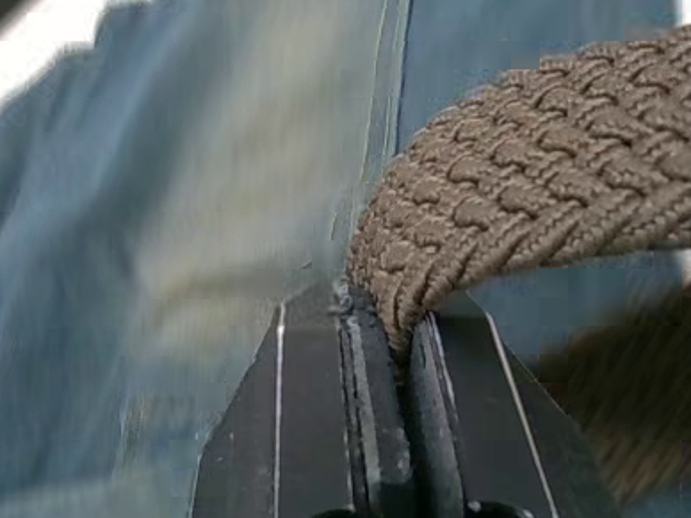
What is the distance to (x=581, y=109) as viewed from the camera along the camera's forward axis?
75 millimetres

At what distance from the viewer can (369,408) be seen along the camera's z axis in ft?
0.215

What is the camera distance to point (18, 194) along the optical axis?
0.360 meters

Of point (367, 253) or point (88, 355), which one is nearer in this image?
point (367, 253)

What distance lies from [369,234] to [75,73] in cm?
35.5

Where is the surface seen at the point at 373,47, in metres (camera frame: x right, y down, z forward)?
(0.009, -0.069, 0.231)

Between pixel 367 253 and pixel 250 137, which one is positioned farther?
pixel 250 137

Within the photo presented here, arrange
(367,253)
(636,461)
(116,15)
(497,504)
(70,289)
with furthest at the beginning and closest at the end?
(116,15) > (70,289) > (636,461) > (367,253) > (497,504)

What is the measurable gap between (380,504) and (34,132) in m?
0.382

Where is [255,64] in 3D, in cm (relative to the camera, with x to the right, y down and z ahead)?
(-3.6, -7.6, 27.7)

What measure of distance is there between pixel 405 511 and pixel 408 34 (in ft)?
0.608

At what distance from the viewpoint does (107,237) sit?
284 millimetres

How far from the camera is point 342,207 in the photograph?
0.675 ft

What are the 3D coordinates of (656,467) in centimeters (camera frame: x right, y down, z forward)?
(5.2, 3.5, 11.4)

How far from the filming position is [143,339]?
23.8 cm

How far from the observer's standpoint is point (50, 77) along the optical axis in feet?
1.362

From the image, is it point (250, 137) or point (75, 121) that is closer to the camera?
point (250, 137)

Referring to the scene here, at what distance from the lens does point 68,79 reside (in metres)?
0.391

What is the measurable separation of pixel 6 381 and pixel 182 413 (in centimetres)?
11.7

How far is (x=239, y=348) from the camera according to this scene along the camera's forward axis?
204 millimetres

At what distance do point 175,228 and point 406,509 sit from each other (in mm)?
212

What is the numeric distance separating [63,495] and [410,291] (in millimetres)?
193

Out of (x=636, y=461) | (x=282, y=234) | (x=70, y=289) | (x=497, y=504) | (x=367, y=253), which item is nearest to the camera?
(x=497, y=504)
